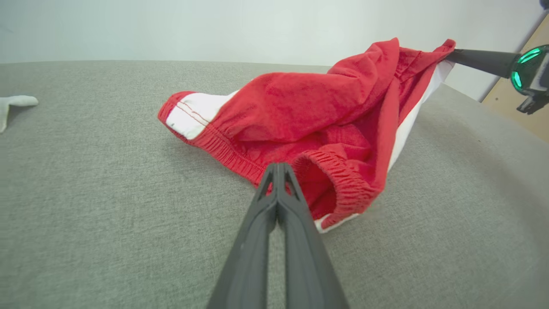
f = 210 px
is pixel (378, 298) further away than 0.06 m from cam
Yes.

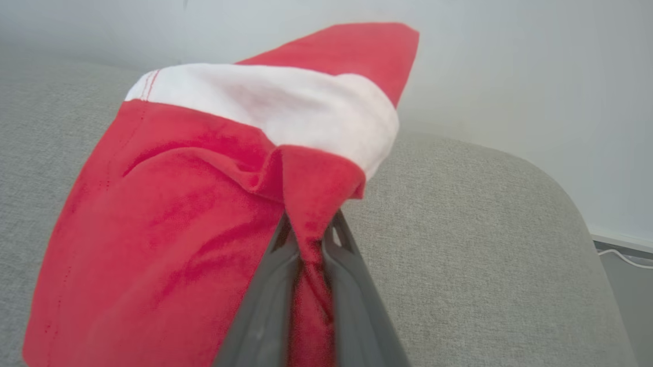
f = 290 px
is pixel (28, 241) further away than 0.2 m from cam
No.

